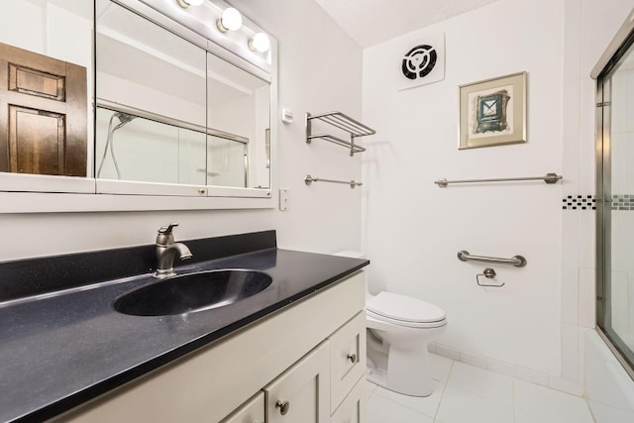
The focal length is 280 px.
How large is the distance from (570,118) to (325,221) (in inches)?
57.5

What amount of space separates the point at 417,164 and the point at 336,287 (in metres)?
1.39

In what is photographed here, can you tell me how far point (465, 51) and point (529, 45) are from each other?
1.12 ft

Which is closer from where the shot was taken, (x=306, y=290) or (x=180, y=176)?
(x=306, y=290)

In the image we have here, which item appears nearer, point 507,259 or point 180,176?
point 180,176

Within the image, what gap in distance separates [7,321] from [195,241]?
1.74 feet

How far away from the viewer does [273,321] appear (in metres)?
0.66

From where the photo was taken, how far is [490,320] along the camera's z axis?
175cm

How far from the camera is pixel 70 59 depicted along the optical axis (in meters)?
0.75

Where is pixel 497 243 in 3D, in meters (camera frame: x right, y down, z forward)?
(1.12, 0.20, 1.72)

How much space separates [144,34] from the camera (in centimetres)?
92

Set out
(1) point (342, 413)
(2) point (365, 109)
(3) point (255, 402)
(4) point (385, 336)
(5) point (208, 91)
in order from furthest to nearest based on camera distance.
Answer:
(2) point (365, 109) > (4) point (385, 336) > (5) point (208, 91) > (1) point (342, 413) > (3) point (255, 402)

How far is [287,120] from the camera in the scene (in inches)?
57.9

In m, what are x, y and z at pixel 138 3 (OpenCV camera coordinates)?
(-0.57, -0.66, 0.89)

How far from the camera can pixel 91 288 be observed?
75cm

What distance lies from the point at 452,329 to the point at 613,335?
77cm

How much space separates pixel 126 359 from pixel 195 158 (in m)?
0.78

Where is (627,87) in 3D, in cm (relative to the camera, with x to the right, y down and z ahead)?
(144, -57, 129)

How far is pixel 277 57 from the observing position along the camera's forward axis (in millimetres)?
1416

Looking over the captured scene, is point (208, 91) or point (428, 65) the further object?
point (428, 65)

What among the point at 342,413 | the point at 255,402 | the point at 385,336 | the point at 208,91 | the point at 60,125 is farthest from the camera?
the point at 385,336

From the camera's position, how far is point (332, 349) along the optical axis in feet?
2.86

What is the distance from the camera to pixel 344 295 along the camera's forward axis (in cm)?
96
